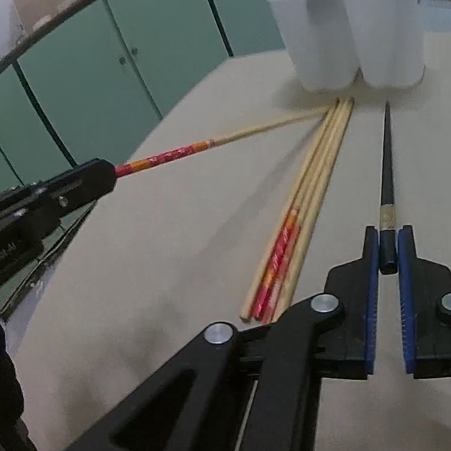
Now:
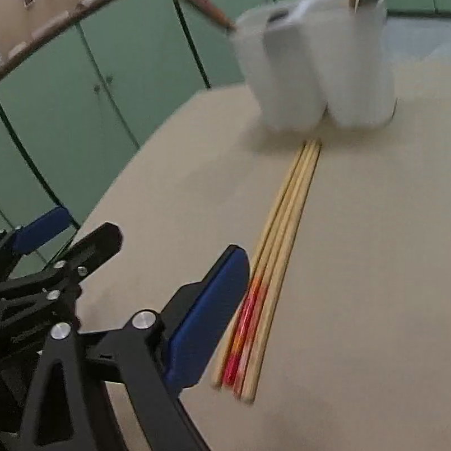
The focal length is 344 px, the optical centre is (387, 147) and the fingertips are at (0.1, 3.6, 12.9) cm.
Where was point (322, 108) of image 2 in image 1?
[355, 71]
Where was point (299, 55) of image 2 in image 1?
[338, 18]
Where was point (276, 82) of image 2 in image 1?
[314, 43]
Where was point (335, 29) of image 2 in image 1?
out of view
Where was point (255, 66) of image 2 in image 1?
[294, 29]
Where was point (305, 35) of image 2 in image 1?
out of view
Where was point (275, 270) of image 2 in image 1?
[309, 212]
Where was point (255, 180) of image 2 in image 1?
[289, 133]
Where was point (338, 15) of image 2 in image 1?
out of view
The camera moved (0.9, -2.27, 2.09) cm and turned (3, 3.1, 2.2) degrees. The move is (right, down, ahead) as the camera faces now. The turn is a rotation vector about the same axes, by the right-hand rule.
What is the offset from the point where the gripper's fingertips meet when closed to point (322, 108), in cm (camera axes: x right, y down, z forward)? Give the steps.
Match in image 1: (355, 71)
Lens distortion: too large to triangulate
Depth by eye ≈ 35.5 cm
Right of the camera = (x - centre x) * depth / focal length = (322 - 387) * 35.5 / 344 = -6.7 cm
Down from the camera = (y - centre y) * depth / focal length = (108 - 147) * 35.5 / 344 = -4.0 cm
Offset = (right, down, depth) - fingertips = (-6.7, -4.0, 35.5) - (0.1, 3.6, 12.9) = (-6.8, -7.6, 22.6) cm
Between the fingers? no
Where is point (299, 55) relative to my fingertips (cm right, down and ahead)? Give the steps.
Match in image 1: (338, 18)
Lens distortion: too large to triangulate
Depth by eye ≈ 29.5 cm
Right of the camera ≈ -7.9 cm
Down from the camera ≈ -8.2 cm
Offset = (right, down, depth) - fingertips = (-7.9, -8.2, 29.5) - (0.1, 3.6, 12.9) = (-8.0, -11.8, 16.6) cm
Between the fingers? no
